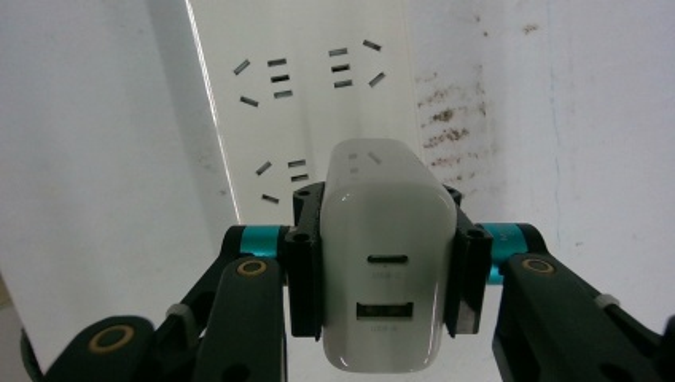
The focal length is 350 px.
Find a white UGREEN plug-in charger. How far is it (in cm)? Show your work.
Position in the image: (387, 207)
Endpoints: (323, 255), (449, 255)
Size in the image = 449 - 323 = 126 px
Real size ≈ 2.9 cm
Depth = focal length * real size / size in the image = 350 * 2.9 / 126 = 8.1 cm
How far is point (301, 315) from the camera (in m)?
0.082
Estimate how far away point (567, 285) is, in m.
0.065
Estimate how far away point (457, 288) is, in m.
0.081
